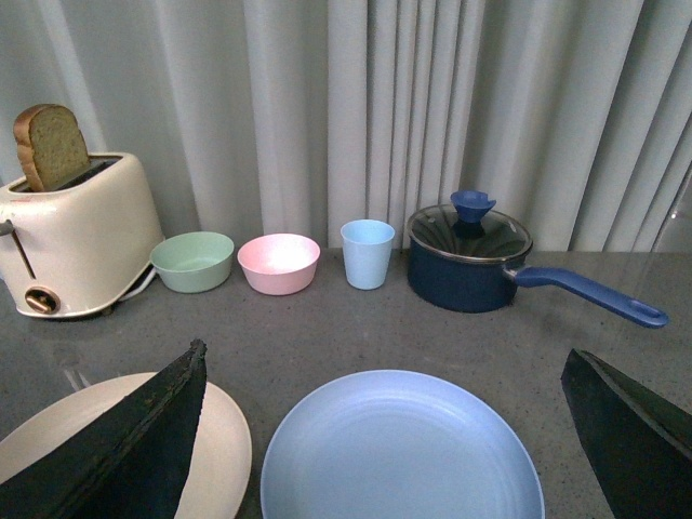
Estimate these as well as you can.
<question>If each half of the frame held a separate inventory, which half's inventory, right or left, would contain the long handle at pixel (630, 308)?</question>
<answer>right</answer>
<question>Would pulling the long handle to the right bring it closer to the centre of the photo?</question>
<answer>no</answer>
